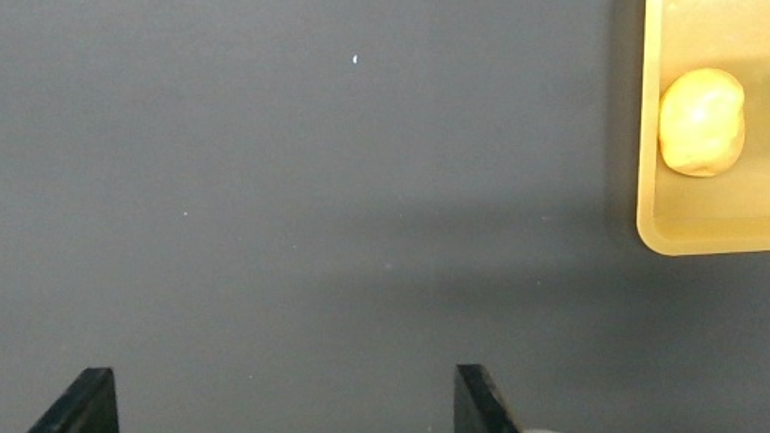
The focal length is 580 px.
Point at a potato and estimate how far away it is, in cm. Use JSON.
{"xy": [701, 122], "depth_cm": 47.6}
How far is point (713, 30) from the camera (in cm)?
51.1
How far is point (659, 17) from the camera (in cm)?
48.2
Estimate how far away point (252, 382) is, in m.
0.600
